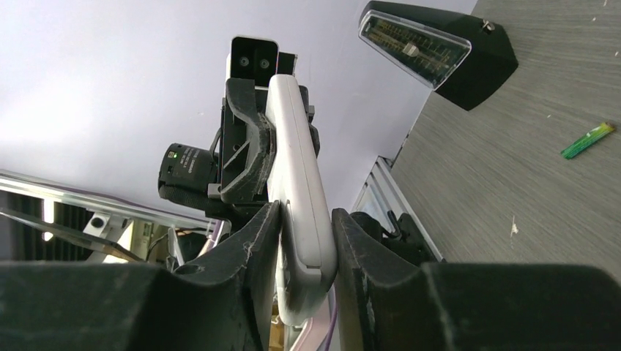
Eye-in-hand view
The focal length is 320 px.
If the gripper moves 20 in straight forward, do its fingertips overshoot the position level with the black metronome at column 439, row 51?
yep
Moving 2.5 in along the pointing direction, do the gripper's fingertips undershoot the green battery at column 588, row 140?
yep
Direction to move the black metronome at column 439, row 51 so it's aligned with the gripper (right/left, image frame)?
left
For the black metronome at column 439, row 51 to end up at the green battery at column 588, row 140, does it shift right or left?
right
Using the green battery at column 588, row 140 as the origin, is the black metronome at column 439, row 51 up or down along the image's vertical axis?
up
